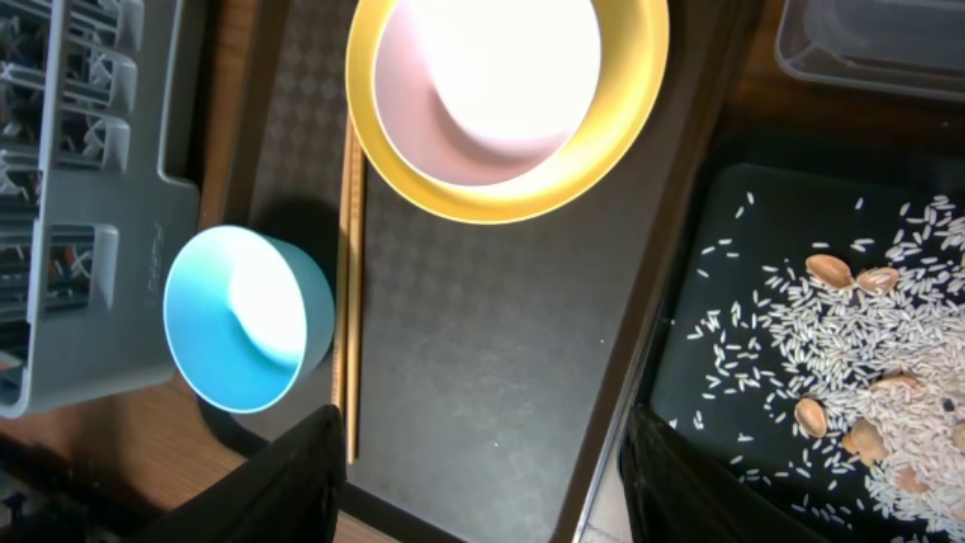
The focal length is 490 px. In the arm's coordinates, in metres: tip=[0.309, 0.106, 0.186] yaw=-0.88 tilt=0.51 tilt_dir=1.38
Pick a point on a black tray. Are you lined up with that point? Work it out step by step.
Black tray: pixel (805, 174)
Going straight down, the gripper lands at: (593, 317)
Offset right in the image ~ 0.101 m
Offset up in the image ~ 0.076 m
Image right, in the arm's axes = (cos(yaw), sin(yaw)) = (cos(-0.88), sin(-0.88)) = (0.637, -0.771)
Image up, in the arm's axes = (-sin(yaw), cos(yaw)) = (0.771, 0.637)
Move = offset right * image right + offset up * image up = 0.101 * (0.637, -0.771) + 0.076 * (0.771, 0.637) = (0.123, -0.029) m
Goal = tip + move = (0.309, 0.106) + (0.123, -0.029) = (0.432, 0.077) m
Length of the move = sqrt(0.123**2 + (-0.029)**2) = 0.126 m
Lined up (within 0.02 m)? 0.126 >= 0.02, so no
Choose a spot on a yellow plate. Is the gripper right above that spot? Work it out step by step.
Yellow plate: pixel (528, 196)
Going straight down, the gripper lands at: (593, 317)
Offset right in the image ~ -0.035 m
Offset up in the image ~ 0.067 m
Image right, in the arm's axes = (cos(yaw), sin(yaw)) = (cos(-0.88), sin(-0.88)) = (0.637, -0.771)
Image up, in the arm's axes = (-sin(yaw), cos(yaw)) = (0.771, 0.637)
Move = offset right * image right + offset up * image up = -0.035 * (0.637, -0.771) + 0.067 * (0.771, 0.637) = (0.029, 0.070) m
Goal = tip + move = (0.309, 0.106) + (0.029, 0.070) = (0.338, 0.176) m
Length of the move = sqrt(0.029**2 + 0.070**2) = 0.076 m
Lined up (within 0.02 m)? 0.076 >= 0.02, so no
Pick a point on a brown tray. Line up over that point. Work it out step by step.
Brown tray: pixel (510, 308)
Going straight down, the gripper lands at: (593, 317)
Offset right in the image ~ -0.050 m
Offset up in the image ~ 0.002 m
Image right, in the arm's axes = (cos(yaw), sin(yaw)) = (cos(-0.88), sin(-0.88)) = (0.637, -0.771)
Image up, in the arm's axes = (-sin(yaw), cos(yaw)) = (0.771, 0.637)
Move = offset right * image right + offset up * image up = -0.050 * (0.637, -0.771) + 0.002 * (0.771, 0.637) = (-0.030, 0.040) m
Goal = tip + move = (0.309, 0.106) + (-0.030, 0.040) = (0.279, 0.146) m
Length of the move = sqrt((-0.030)**2 + 0.040**2) = 0.050 m
Already lined up (within 0.02 m)? 0.050 >= 0.02, so no
